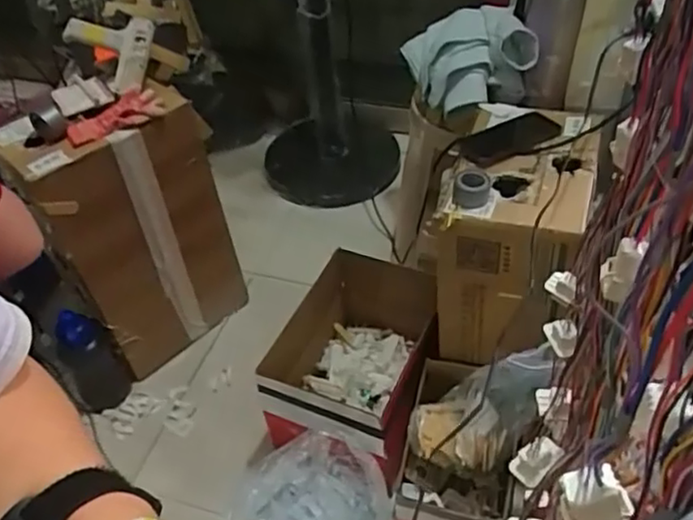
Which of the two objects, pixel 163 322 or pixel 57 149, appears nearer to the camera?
pixel 57 149

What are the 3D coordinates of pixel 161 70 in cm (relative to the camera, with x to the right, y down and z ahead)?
(-55.9, -57.4, 195.0)

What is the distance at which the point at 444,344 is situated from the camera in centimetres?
115.3

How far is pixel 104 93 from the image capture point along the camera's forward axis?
124.2cm

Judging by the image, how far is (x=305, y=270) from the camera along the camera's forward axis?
73.31 inches

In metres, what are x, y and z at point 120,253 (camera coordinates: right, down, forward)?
(-0.429, -0.013, 1.237)

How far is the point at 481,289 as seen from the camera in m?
1.026

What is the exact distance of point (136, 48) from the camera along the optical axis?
1.258 meters

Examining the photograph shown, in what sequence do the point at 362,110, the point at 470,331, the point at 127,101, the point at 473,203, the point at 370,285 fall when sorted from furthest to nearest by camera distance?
the point at 362,110, the point at 370,285, the point at 127,101, the point at 470,331, the point at 473,203

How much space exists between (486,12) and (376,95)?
74.6 cm

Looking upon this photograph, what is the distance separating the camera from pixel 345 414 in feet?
3.599

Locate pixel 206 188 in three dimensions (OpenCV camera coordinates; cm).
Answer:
(-28.8, -14.7, 133.7)

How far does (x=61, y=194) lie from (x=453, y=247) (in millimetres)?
695

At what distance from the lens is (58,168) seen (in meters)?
1.131

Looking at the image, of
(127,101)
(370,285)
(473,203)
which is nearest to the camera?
(473,203)

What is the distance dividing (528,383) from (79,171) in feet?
2.755

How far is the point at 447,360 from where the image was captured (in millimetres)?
1163

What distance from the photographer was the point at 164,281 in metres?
1.370

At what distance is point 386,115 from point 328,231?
0.491 metres

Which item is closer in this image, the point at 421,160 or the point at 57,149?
the point at 57,149

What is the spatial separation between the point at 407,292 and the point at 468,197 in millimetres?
398

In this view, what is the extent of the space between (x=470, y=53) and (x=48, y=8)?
1.318 meters

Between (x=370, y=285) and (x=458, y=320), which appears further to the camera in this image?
(x=370, y=285)
